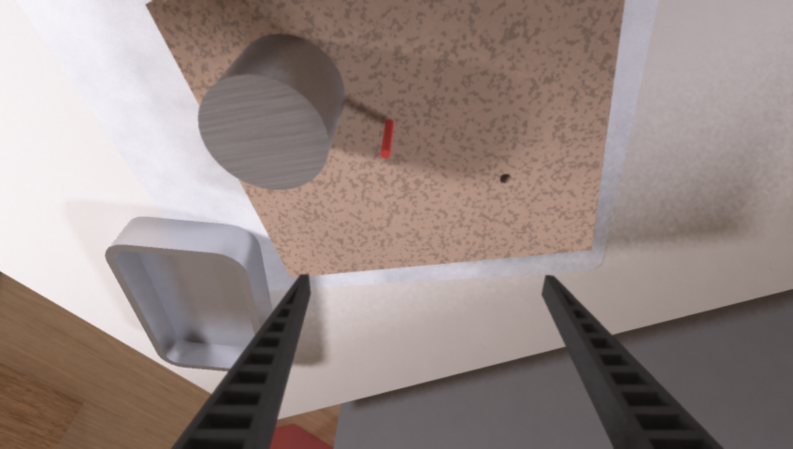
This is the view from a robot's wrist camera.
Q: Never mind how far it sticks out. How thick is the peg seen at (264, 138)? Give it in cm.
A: around 5 centimeters
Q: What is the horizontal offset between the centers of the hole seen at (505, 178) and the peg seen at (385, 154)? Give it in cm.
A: around 7 centimeters
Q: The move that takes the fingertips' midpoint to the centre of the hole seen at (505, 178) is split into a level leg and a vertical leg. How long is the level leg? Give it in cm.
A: around 5 centimeters
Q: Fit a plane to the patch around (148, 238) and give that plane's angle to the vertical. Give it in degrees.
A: around 0 deg
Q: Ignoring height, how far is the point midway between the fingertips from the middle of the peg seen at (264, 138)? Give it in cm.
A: around 8 centimeters
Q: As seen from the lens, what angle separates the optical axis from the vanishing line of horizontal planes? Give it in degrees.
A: around 48 deg
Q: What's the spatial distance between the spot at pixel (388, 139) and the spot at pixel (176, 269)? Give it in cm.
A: around 30 centimeters
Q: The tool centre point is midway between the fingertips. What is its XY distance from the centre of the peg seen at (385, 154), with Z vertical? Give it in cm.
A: around 3 centimeters
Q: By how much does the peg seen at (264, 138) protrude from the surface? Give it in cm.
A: around 5 centimeters
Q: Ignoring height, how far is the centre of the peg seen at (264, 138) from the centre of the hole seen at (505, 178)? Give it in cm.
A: around 12 centimeters
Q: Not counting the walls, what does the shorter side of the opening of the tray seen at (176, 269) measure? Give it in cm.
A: around 10 centimeters
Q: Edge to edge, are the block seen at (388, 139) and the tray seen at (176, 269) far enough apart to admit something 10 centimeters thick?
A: no
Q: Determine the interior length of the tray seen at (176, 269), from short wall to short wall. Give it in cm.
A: around 17 centimeters
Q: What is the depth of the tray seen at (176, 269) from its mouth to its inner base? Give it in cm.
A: around 3 centimeters
